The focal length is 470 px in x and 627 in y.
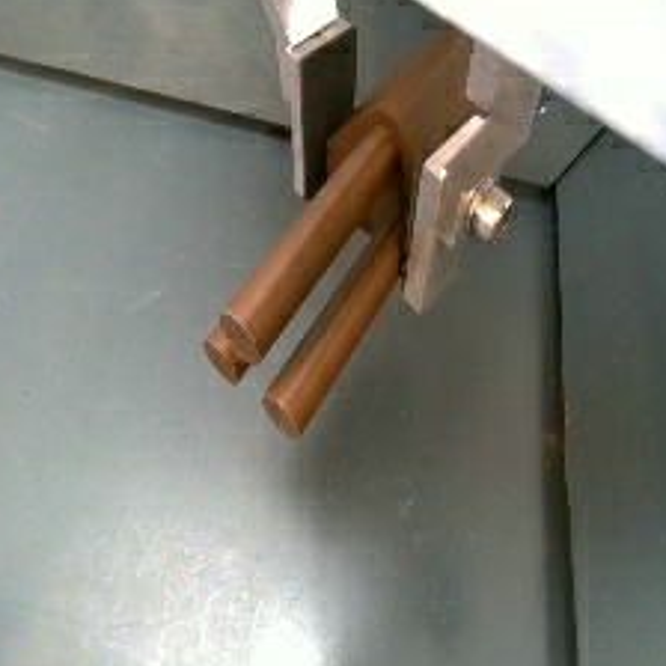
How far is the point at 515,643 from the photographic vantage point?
15.0 cm

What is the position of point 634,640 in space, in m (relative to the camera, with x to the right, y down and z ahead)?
(0.086, 0.066, 0.131)

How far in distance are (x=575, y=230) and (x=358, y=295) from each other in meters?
0.131

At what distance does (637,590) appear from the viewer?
13.5cm

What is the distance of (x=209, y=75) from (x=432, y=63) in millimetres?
146

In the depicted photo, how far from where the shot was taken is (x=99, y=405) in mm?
183

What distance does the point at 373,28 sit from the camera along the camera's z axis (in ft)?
0.738

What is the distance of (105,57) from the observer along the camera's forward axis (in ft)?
0.832

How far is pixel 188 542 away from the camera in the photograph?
0.532ft

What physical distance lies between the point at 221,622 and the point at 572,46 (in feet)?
0.495

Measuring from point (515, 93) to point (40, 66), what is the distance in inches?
11.11

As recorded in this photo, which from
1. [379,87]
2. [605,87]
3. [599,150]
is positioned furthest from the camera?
[599,150]

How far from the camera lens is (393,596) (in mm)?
156

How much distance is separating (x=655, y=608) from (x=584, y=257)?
10.7cm

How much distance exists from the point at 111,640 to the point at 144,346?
0.083 m

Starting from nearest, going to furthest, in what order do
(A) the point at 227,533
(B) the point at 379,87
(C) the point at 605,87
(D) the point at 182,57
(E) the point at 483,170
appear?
(C) the point at 605,87 → (E) the point at 483,170 → (B) the point at 379,87 → (A) the point at 227,533 → (D) the point at 182,57

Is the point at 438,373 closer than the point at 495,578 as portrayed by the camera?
No

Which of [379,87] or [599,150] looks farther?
[599,150]

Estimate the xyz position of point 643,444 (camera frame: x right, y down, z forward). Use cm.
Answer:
(10.2, 2.7, 15.0)

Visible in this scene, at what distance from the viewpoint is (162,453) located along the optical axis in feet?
0.576

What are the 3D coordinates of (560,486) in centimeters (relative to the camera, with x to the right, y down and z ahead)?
(8.5, 4.3, 17.2)

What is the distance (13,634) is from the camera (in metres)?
0.150

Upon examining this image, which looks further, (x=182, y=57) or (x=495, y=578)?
(x=182, y=57)
